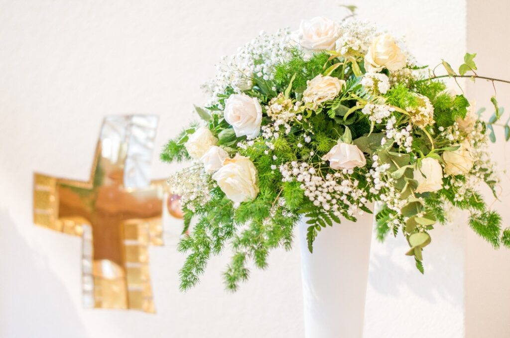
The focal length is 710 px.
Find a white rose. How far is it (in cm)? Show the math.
Pixel: (237, 178)
Opposite edges: (228, 159), (248, 200)
Size in pixels = sqrt((248 - 228)^2 + (200 - 159)^2) = 46 px
True size: about 6.5 cm
Distance from the camera = focal length * true size / size in pixels = 710 * 6.5 / 46 = 100.3 cm
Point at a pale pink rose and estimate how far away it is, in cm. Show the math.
Pixel: (345, 157)
Opposite edges: (322, 156), (366, 160)
Size in pixels = sqrt((366 - 322)^2 + (160 - 156)^2) = 44 px
True size: about 6.0 cm
Distance from the camera = focal length * true size / size in pixels = 710 * 6.0 / 44 = 96.8 cm
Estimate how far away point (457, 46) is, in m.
1.301
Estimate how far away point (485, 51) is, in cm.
133.2
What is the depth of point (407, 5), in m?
1.373
